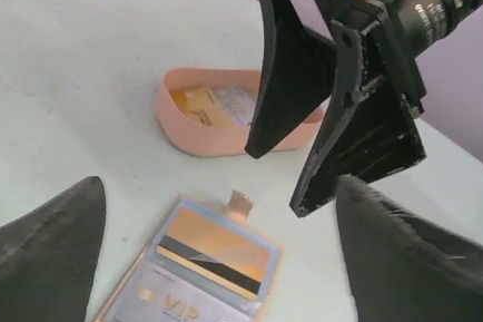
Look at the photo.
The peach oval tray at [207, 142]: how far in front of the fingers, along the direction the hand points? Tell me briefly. 20.4 centimeters from the fingertips.
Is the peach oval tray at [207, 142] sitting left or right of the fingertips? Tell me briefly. I'd say left.
